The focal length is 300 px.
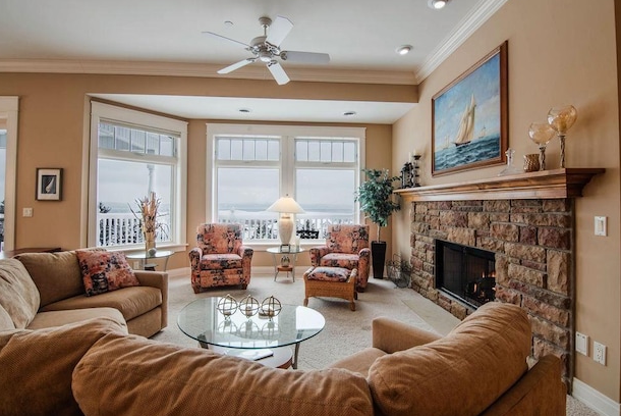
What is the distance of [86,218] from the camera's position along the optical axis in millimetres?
4082

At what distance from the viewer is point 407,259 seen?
473 centimetres

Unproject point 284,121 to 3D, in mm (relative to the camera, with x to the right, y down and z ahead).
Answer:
(-457, -1519, 5312)

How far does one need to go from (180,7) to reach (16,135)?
2.97 meters

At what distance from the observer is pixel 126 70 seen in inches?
158

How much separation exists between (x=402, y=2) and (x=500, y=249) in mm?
2389

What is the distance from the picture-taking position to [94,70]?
3.99 meters

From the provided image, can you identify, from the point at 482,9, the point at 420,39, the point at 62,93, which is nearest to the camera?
the point at 482,9

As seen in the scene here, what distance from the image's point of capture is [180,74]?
13.4ft

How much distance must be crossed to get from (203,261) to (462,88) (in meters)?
3.83

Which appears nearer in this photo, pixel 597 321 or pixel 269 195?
pixel 597 321

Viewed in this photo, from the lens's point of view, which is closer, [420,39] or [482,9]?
[482,9]

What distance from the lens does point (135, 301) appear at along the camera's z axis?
2.55m

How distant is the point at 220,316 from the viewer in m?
2.30

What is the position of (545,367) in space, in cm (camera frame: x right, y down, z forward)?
(68, 46, 87)

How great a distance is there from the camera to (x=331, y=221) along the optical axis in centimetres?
555

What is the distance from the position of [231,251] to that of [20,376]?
395cm

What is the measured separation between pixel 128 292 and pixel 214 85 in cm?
287

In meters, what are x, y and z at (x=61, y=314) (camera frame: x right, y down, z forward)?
(-1.80, 0.77, 2.20)

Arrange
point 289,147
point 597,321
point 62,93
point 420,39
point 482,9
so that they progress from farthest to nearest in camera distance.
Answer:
point 289,147, point 62,93, point 420,39, point 482,9, point 597,321

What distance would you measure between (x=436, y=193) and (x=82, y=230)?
180 inches

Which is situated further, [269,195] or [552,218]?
[269,195]

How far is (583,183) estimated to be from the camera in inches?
72.9
